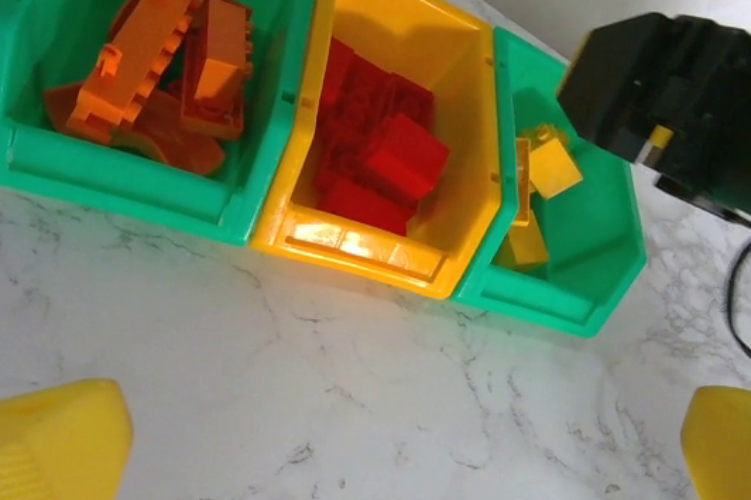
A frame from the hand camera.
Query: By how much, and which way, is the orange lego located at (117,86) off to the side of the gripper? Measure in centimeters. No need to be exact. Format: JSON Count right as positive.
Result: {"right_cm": -13}
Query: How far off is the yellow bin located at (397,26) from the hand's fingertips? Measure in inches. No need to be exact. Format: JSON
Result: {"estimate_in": 12}
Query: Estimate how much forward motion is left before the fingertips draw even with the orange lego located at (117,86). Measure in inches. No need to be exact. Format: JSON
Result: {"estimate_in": 7}
